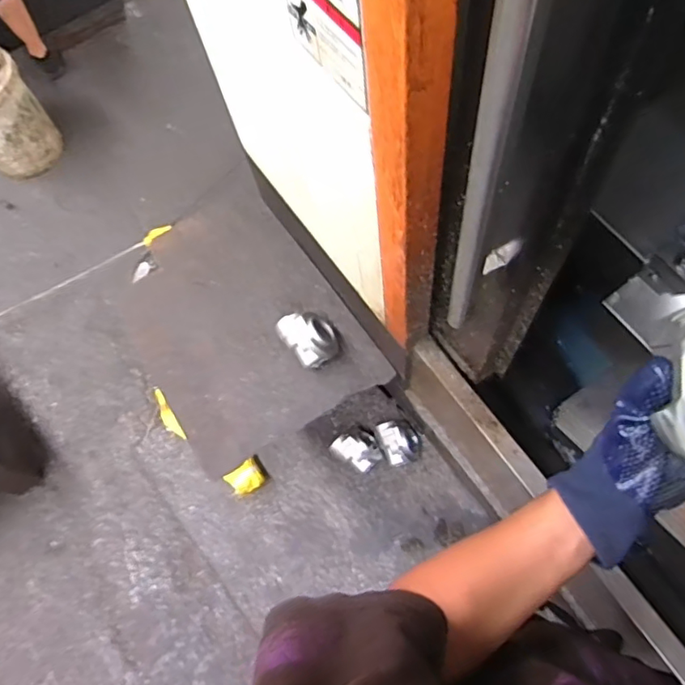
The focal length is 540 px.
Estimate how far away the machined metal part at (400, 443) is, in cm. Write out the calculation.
Edge pixels: (390, 419), (406, 464)
Actual span ≈ 12.4 cm
Span in the image = sqrt((406 - 390)^2 + (464 - 419)^2) = 48 px
Depth = focal length * actual span / span in the image = 540 * 12.4 / 48 = 139.5 cm
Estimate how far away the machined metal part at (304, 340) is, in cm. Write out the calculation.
Edge pixels: (287, 314), (327, 363)
Actual span ≈ 13.5 cm
Span in the image = sqrt((327 - 287)^2 + (363 - 314)^2) = 63 px
Depth = focal length * actual span / span in the image = 540 * 13.5 / 63 = 115.7 cm
